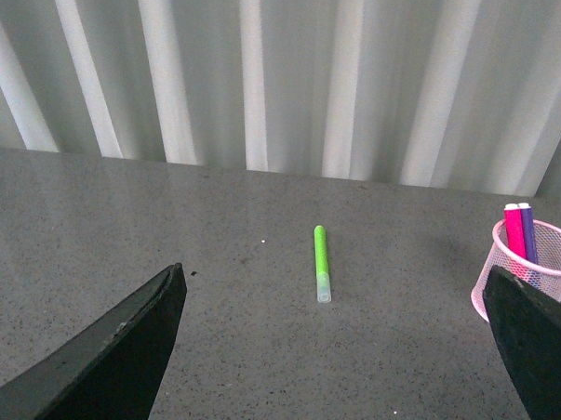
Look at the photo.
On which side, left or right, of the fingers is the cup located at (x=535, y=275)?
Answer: right
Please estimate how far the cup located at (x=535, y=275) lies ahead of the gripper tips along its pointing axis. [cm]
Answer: 19.7
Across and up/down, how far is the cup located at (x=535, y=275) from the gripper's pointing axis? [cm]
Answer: 22.2 to the right, 17.1 down
